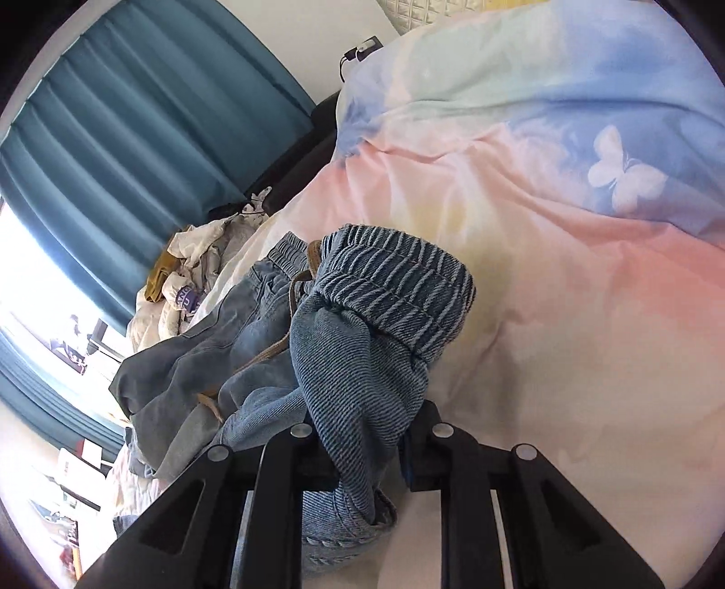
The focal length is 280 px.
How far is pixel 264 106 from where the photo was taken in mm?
1173

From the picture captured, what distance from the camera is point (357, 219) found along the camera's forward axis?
375 mm

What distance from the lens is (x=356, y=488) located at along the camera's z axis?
0.074 meters

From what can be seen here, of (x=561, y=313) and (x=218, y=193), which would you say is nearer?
(x=561, y=313)

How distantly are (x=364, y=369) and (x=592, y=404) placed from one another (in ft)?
0.437

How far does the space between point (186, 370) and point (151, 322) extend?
99.9cm

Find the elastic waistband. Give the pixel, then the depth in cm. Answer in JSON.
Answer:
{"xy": [390, 290], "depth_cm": 9.9}

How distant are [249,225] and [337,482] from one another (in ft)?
3.664

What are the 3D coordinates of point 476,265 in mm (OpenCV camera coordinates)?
(87, -32, 212)

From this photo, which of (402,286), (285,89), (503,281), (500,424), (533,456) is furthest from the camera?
(285,89)

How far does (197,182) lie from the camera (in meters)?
1.148

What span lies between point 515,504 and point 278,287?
0.325 m

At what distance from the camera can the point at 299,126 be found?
1.348 meters

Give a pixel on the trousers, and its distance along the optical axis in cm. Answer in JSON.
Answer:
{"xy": [357, 408], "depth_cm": 7.9}

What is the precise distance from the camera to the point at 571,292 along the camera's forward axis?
5.77 inches

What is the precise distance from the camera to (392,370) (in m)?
0.090

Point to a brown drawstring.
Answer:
(275, 349)

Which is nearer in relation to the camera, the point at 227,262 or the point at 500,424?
the point at 500,424

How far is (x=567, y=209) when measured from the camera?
0.557 ft

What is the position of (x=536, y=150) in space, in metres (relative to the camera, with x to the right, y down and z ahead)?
(0.158, -0.146, 0.197)
